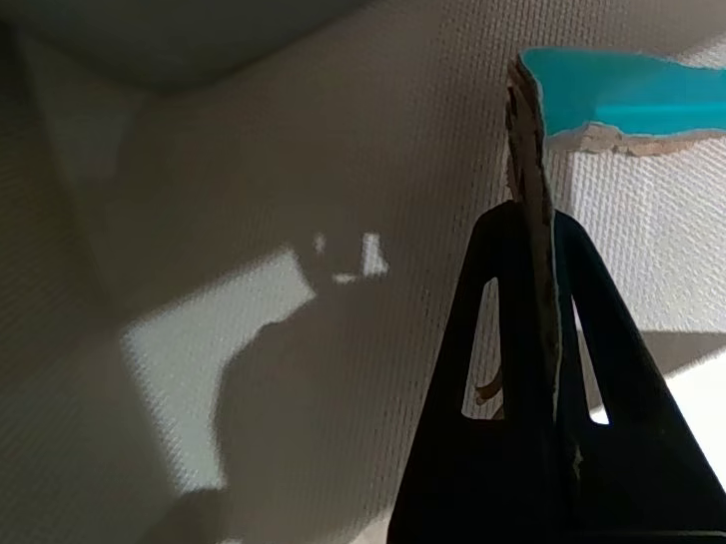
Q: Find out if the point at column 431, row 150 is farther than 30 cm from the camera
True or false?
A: false
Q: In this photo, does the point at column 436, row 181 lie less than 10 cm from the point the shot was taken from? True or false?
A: false
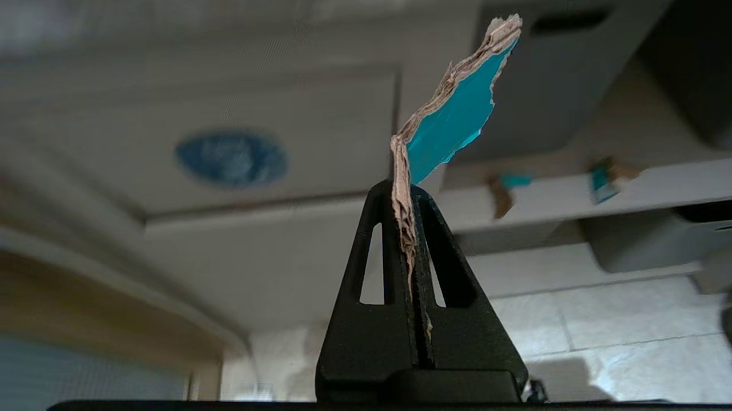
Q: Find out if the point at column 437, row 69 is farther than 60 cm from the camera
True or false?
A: false
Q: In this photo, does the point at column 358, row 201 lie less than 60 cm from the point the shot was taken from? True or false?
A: true
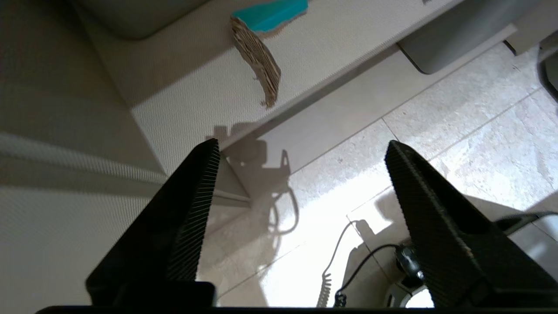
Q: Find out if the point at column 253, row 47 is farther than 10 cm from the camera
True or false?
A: true
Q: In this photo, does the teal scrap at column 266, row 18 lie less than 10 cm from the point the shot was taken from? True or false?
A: false
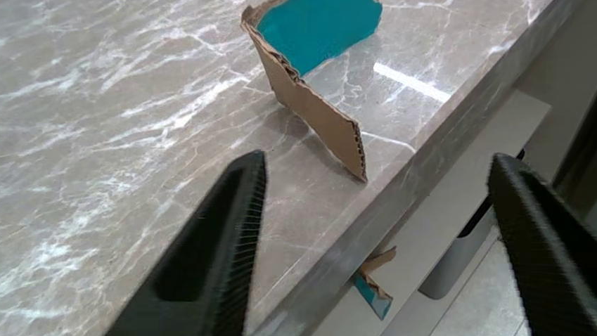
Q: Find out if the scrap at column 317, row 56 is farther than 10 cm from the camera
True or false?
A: true
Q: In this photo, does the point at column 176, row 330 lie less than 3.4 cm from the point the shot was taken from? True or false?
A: false
